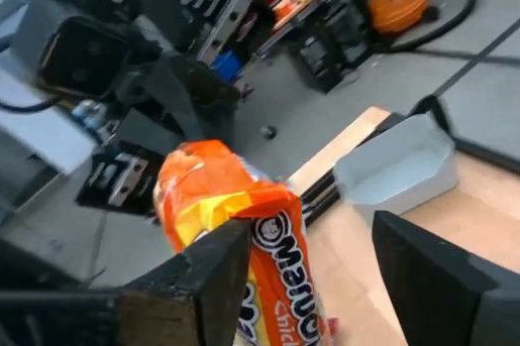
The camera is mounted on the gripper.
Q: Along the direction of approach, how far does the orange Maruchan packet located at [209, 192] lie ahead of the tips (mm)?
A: roughly 9 millimeters
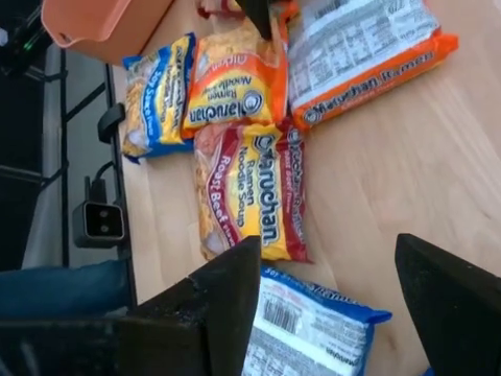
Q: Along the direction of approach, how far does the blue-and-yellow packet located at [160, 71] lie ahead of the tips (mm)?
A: roughly 306 millimeters
